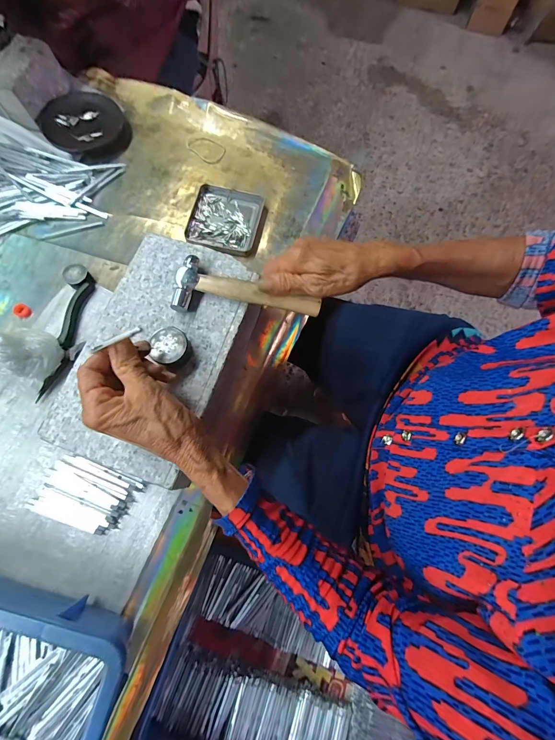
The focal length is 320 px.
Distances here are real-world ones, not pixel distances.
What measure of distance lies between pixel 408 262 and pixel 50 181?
0.519 m

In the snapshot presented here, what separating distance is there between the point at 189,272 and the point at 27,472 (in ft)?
0.960

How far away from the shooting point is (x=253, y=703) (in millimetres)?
502

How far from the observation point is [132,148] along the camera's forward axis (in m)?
0.495

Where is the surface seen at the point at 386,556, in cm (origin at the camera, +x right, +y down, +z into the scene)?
(11.9, 20.3, 34.5)

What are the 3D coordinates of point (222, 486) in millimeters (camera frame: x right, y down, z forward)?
(-43, 90, 245)

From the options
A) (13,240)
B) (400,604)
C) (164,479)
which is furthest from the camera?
(13,240)

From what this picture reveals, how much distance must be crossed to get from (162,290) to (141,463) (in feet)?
0.589

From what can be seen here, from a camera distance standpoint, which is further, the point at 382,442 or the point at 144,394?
the point at 382,442

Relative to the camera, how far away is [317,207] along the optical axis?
1.534 feet

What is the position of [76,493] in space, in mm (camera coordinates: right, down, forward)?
(-221, 136, 348)

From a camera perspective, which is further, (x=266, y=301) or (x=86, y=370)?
(x=266, y=301)

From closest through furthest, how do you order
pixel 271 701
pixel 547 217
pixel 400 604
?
pixel 400 604 < pixel 271 701 < pixel 547 217

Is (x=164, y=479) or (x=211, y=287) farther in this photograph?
(x=211, y=287)

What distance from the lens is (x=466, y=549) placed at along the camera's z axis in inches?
8.87

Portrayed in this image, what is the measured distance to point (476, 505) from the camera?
0.224 metres

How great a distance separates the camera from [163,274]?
34.7 centimetres

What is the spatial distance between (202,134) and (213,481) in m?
0.527

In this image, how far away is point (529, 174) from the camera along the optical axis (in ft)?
3.799

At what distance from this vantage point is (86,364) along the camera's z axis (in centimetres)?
24.8

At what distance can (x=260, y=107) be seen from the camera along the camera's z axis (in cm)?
128.0

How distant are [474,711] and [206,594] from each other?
0.457 meters

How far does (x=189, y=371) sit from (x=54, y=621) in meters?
0.233
